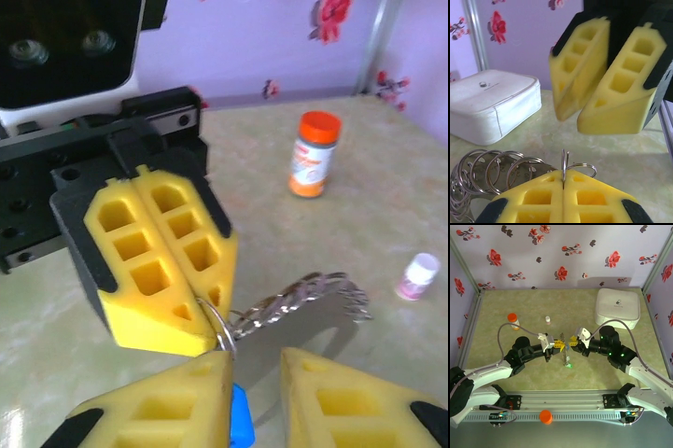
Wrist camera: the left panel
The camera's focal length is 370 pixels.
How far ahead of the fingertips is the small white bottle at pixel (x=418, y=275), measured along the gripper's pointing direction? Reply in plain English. The small white bottle at pixel (x=418, y=275): 25.1 cm.
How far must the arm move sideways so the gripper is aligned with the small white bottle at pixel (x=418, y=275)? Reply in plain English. From here, 17.4 cm to the right.
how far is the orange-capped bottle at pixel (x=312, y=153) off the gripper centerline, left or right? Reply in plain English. Maybe 7.7 cm to the right.
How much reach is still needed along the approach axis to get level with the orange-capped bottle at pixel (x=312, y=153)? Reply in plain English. Looks like 38.4 cm.
